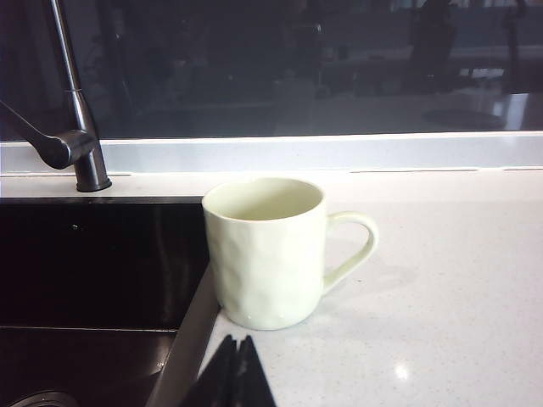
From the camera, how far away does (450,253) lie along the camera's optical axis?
371 mm

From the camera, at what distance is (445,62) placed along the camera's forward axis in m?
0.557

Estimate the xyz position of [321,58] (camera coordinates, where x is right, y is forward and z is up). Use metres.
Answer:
(0.065, 0.566, 0.211)

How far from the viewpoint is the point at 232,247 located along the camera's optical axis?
0.856 feet

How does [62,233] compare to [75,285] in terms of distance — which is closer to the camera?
[75,285]

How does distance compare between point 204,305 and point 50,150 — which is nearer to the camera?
point 204,305

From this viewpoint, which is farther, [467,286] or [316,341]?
[467,286]

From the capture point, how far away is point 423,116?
23.10 inches

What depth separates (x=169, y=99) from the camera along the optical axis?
0.602m

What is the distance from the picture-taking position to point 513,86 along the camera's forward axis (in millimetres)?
563

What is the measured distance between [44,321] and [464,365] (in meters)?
0.322

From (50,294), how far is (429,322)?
331 mm

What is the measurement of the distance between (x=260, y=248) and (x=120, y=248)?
0.227 metres

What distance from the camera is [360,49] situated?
0.558m

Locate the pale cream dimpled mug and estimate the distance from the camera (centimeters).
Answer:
[270, 251], 25.6 centimeters

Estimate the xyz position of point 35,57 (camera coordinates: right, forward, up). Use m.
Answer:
(-0.366, 0.587, 0.220)

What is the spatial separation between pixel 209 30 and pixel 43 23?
245 millimetres

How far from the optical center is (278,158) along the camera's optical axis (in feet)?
1.975
